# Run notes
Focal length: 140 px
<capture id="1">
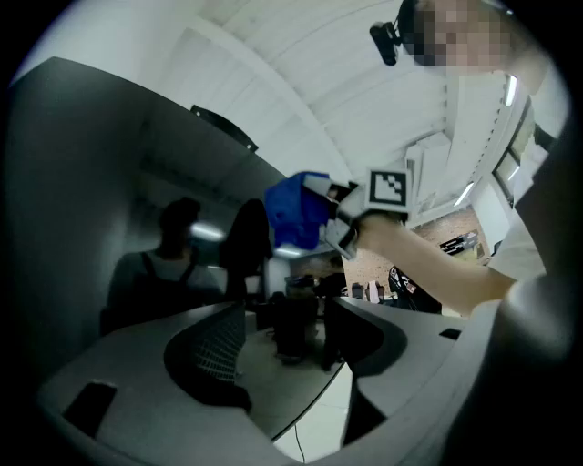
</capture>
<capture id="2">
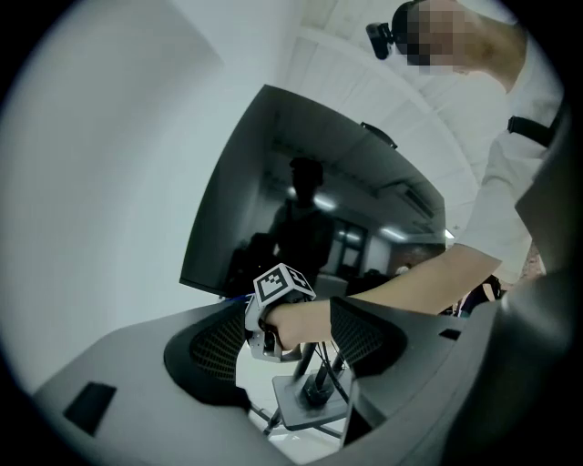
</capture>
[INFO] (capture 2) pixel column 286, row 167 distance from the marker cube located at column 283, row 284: 1 ft
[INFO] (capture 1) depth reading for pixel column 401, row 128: 4 ft
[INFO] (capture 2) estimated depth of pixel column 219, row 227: 1 ft
